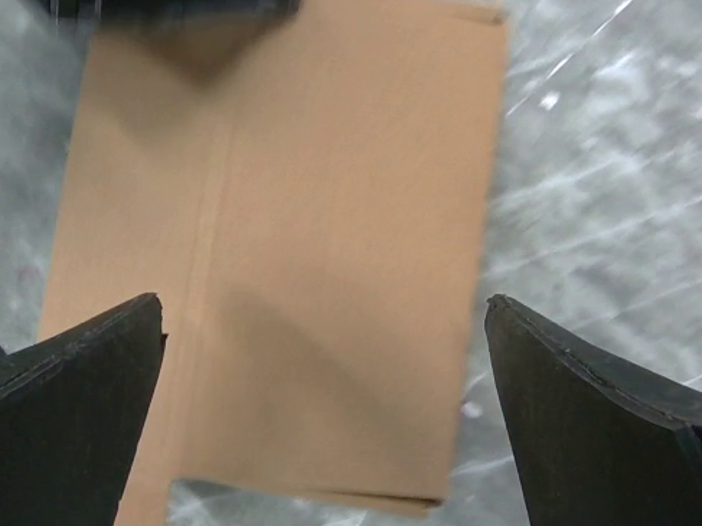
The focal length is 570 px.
**Question:** which is nearer, point (660, 490) or point (36, 407)
**Answer:** Point (660, 490).

**Question:** Depth-wise, how much farther is point (675, 301) than point (450, 415)?
**Answer:** 0.071 m.

**Question:** Which is farther from the spot the photo was taken from, point (338, 252) or point (692, 82)?
**Answer:** Point (692, 82).

